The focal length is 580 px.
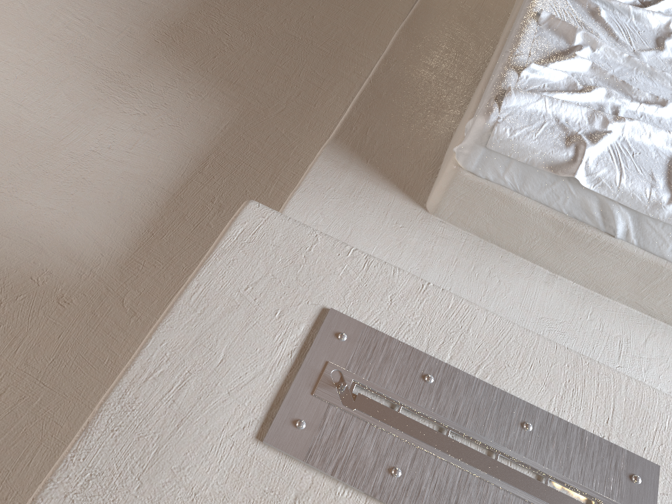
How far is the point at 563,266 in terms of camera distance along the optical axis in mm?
1786

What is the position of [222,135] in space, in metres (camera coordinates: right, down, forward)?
(-0.42, -0.43, 2.17)

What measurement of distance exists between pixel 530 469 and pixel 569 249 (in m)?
0.83

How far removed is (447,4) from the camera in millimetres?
2556

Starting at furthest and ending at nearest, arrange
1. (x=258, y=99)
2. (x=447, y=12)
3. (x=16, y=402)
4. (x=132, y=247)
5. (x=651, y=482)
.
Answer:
(x=447, y=12), (x=258, y=99), (x=132, y=247), (x=16, y=402), (x=651, y=482)

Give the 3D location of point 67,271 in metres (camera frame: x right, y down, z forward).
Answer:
(-0.81, 0.06, 1.75)

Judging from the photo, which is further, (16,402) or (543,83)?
(543,83)

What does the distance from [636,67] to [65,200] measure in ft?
6.05

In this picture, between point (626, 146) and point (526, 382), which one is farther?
point (626, 146)

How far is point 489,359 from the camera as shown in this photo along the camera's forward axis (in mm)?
1195

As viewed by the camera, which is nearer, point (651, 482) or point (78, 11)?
point (651, 482)

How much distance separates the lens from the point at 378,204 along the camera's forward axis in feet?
6.10

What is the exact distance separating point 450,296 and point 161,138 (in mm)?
1317

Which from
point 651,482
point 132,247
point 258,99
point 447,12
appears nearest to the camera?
point 651,482

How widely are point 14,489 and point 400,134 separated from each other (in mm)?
1554

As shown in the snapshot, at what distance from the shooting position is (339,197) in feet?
6.04

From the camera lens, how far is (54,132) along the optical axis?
203 cm

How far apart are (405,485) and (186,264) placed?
1081 millimetres

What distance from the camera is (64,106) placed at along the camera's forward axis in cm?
210

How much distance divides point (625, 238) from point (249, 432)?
47.1 inches

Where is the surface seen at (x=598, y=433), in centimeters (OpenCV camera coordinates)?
(52, 36, 115)

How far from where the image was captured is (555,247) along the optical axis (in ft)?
5.72

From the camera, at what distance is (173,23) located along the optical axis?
8.08 feet
